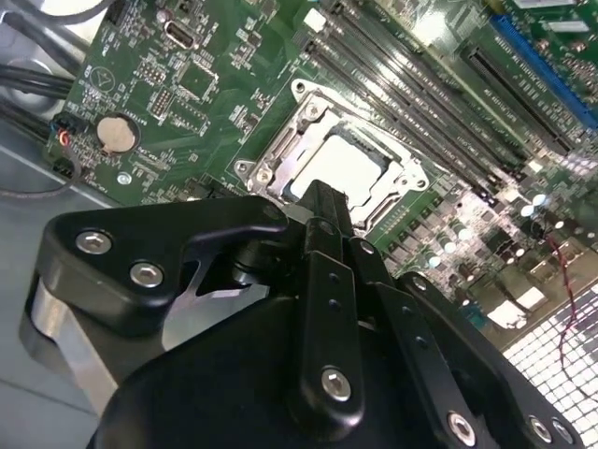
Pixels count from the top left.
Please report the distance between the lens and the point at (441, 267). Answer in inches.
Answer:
Approximately 10.4 inches
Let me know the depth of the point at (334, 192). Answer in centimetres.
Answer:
Approximately 15.8 centimetres
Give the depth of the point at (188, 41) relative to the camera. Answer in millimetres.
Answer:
Approximately 175 millimetres
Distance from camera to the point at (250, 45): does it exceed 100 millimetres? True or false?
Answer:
True
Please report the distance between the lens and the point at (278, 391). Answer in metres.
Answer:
Approximately 0.065 metres
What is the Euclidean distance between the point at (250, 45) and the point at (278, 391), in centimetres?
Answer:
Approximately 17.5 centimetres
